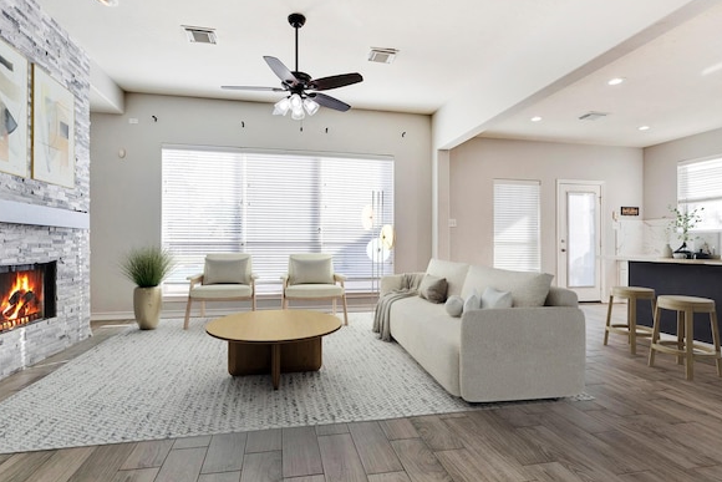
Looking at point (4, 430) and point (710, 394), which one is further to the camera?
point (710, 394)

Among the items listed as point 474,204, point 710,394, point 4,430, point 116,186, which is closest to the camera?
point 4,430

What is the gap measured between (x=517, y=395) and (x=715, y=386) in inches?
65.0

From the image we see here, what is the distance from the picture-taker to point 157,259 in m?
4.50

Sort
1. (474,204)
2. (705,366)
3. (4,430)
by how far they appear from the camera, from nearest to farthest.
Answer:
1. (4,430)
2. (705,366)
3. (474,204)

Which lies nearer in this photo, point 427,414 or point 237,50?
point 427,414

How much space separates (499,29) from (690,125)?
432 centimetres

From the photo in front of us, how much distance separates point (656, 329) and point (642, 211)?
4.74 m

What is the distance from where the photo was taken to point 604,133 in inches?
251

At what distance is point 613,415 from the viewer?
2434 mm

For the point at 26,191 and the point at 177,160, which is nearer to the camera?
the point at 26,191

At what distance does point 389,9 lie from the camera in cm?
317

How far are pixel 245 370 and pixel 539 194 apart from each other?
230 inches

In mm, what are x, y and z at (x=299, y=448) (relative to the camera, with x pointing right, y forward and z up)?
(-314, 1971, -1050)

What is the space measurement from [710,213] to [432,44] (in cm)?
545

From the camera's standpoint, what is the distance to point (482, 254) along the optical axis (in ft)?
21.6

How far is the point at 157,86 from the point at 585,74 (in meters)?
4.76

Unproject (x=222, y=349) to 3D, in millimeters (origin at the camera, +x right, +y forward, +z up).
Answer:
(-1329, 3674, -1033)

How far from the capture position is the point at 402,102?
5431 mm

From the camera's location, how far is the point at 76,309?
12.6 ft

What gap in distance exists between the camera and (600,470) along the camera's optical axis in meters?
1.86

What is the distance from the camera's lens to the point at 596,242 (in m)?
7.07

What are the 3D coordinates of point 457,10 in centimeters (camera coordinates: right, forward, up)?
(80, 320, 191)
